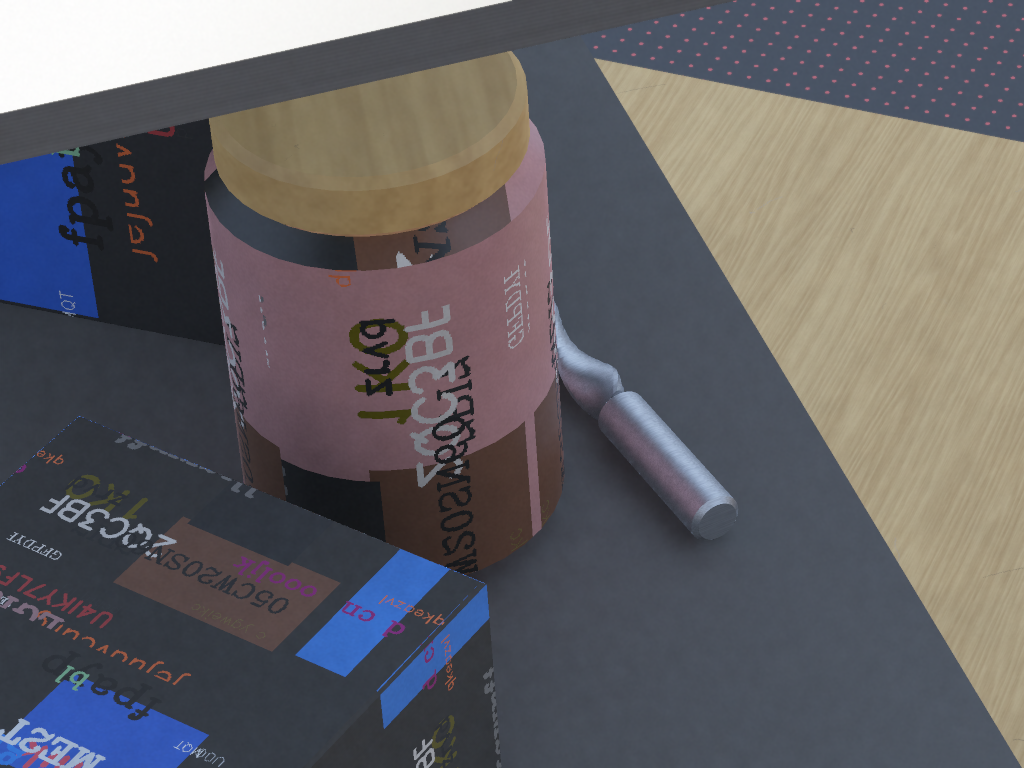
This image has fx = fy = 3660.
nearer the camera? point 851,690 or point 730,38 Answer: point 851,690
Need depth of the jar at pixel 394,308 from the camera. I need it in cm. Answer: about 75.1 centimetres
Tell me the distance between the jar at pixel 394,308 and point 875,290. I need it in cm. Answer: about 62.6 centimetres
